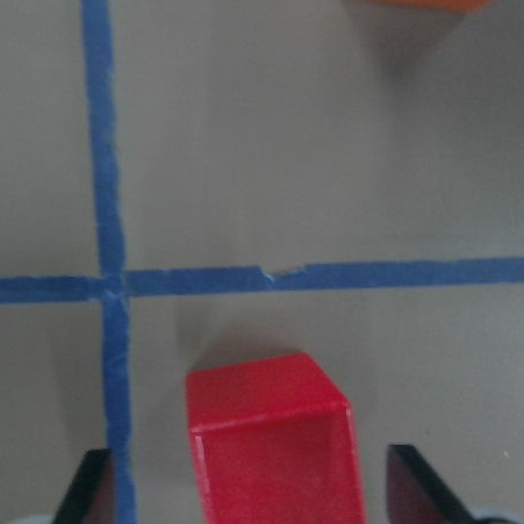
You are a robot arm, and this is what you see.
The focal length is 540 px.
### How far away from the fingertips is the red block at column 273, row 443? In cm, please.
1.1 cm

